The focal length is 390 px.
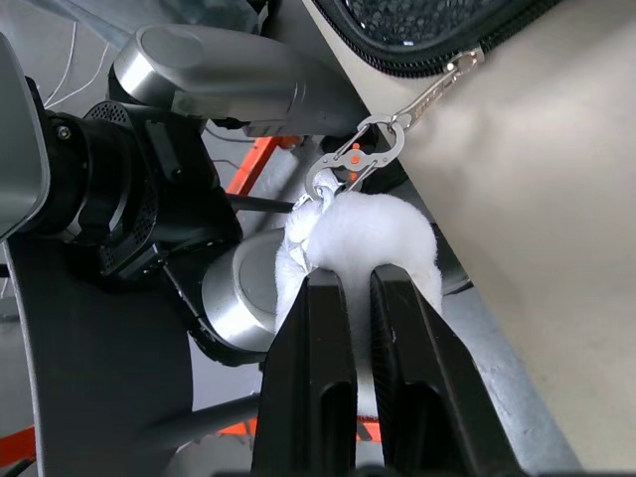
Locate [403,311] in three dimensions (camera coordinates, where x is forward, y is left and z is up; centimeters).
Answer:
(7.2, -1.6, -1.3)

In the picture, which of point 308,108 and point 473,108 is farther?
point 308,108

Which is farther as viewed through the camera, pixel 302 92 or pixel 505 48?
pixel 302 92

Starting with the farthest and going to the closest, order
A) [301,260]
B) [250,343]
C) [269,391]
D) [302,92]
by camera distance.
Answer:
[302,92] > [250,343] > [301,260] > [269,391]

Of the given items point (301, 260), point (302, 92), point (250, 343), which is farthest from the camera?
point (302, 92)

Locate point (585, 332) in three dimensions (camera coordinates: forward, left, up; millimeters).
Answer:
(106, -74, -26)

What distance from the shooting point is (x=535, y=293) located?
11.3 centimetres

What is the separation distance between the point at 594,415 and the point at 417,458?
72 mm

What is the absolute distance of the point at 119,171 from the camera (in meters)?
0.168

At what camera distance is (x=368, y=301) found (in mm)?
89

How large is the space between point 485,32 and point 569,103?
0.106 ft

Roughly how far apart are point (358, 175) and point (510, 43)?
5.9 centimetres

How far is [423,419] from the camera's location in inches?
2.50

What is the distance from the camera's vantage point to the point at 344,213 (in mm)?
91

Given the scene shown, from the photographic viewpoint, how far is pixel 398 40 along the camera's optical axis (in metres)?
0.126

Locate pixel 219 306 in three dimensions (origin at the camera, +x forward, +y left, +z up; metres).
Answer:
(0.201, 0.049, -0.035)

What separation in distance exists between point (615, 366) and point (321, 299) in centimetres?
8.6

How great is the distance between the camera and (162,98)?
284mm

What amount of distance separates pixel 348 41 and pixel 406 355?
0.115 meters

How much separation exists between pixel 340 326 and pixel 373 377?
0.97 inches

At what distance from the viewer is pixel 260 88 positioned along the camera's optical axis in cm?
34.6

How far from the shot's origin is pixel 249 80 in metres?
0.335

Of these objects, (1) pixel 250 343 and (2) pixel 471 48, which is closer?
(2) pixel 471 48
